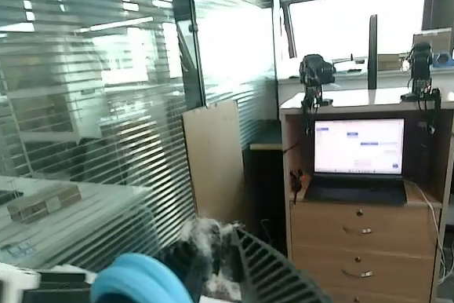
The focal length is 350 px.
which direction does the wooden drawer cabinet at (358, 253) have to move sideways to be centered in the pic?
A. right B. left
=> B
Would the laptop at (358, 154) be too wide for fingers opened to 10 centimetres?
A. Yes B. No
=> A
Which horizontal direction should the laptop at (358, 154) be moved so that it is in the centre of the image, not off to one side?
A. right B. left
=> B
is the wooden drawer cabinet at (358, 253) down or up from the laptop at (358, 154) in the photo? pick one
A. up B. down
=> B
